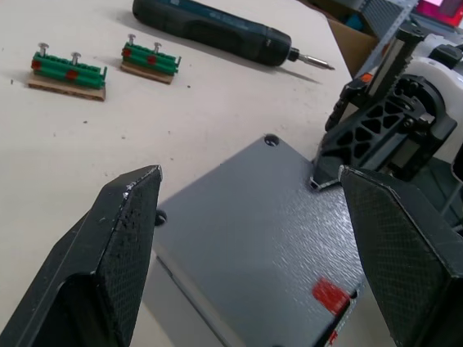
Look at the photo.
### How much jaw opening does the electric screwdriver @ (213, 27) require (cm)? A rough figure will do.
4 centimetres

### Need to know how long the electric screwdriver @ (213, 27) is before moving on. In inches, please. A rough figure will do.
9 inches

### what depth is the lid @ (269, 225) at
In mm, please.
125 millimetres

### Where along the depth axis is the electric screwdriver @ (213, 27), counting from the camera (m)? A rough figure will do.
0.33 metres

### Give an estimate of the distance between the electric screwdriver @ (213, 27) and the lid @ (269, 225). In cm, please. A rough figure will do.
26 centimetres

